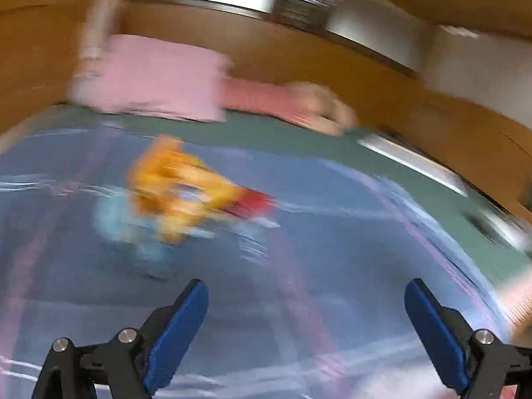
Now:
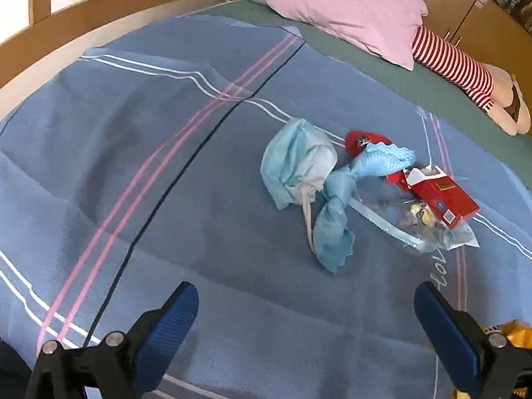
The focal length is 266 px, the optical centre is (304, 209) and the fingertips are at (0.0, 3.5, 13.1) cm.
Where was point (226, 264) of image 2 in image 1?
[92, 293]
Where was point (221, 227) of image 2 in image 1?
[84, 273]
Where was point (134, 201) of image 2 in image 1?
[28, 274]
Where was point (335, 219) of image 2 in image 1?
[154, 243]
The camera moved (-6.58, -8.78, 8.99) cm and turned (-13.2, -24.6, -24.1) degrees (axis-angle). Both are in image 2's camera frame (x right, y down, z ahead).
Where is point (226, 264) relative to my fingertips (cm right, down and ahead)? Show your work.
Same point in image 1: (92, 293)
Lens distortion: noticeable, but triangulation still works here
With the camera's turn undone = (92, 293) rotated by (13.2, 24.6, 24.1) degrees = (237, 167)
Parallax in y = 167 - 264 = -97 px
Pixels from centre = 167 - 209 = -42 px
Depth = (focal length * move down - pixels from centre * move ahead) / parallax = (266 * (-8.78) - (-42) * 8.99) / (-97) = (-2335.48 - (-377.58)) / (-97) = -1957.9 / (-97) = 20.2 cm
Right of the camera ~ -6.2 cm
Down from the camera ~ 4.3 cm
From the fingertips = (right, down, depth) - fingertips = (-6.2, 4.3, 20.2) - (0.0, 3.5, 13.1) = (-6.2, 0.8, 7.1) cm
Between the fingers? no
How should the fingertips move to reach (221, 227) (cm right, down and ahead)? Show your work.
Same point in image 1: (84, 273)
Lens distortion: too large to triangulate
Depth ~ 21.0 cm
Right of the camera ~ -6.8 cm
Down from the camera ~ 1.4 cm
From the fingertips = (right, down, depth) - fingertips = (-6.8, 1.4, 21.0) - (0.0, 3.5, 13.1) = (-6.8, -2.1, 7.9) cm
Between the fingers? no
